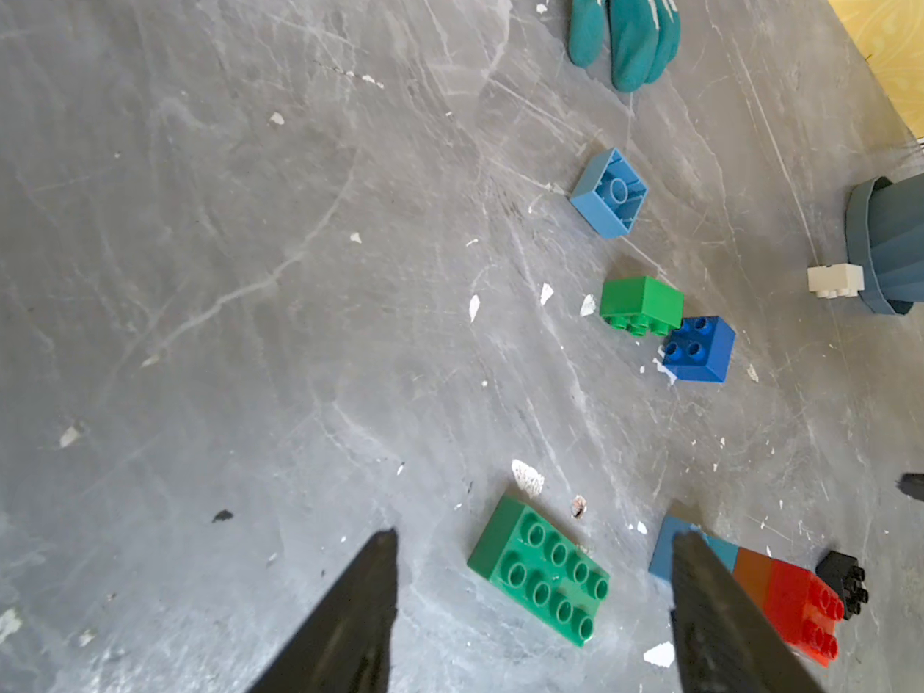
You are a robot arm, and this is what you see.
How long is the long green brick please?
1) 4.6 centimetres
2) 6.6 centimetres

2) 6.6 centimetres

